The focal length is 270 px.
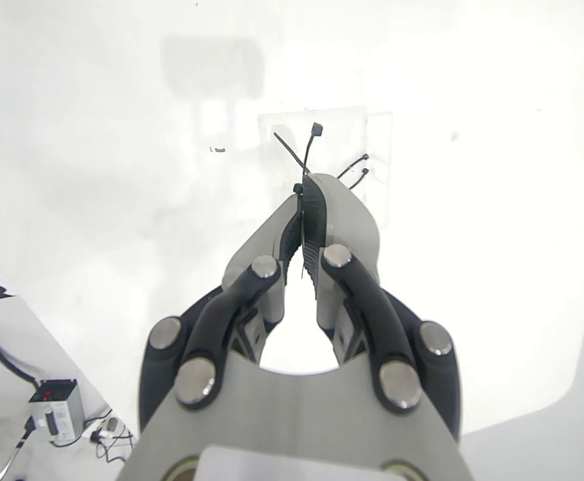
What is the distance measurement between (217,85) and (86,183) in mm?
132

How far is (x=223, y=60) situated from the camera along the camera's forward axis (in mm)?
177

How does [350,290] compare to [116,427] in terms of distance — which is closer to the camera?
[350,290]

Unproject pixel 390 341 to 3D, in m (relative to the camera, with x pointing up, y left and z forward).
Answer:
(-0.023, -0.023, 0.068)

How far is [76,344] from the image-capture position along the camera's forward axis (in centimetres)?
29.5

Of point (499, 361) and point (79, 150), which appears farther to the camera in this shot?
point (499, 361)

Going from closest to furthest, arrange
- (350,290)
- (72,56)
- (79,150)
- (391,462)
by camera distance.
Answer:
(391,462), (350,290), (72,56), (79,150)

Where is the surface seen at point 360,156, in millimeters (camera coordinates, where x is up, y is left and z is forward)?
(76, -61, 227)

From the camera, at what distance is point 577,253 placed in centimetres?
31.2

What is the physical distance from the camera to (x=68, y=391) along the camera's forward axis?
1.253 m

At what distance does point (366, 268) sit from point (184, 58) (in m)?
0.191

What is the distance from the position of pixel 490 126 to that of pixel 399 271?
16.7 cm

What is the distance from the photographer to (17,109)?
182 mm

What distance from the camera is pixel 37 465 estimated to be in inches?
60.92

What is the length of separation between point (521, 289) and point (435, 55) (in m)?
0.297

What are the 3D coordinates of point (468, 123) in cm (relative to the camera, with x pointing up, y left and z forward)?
(10.6, -16.0, 22.1)

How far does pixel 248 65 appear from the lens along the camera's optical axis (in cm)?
18.0

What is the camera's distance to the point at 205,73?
0.181m

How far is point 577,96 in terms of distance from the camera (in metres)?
0.217

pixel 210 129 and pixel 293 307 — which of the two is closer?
pixel 210 129

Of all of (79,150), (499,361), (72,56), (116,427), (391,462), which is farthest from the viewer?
(116,427)

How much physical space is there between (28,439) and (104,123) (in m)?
1.843

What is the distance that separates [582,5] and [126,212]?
416 millimetres
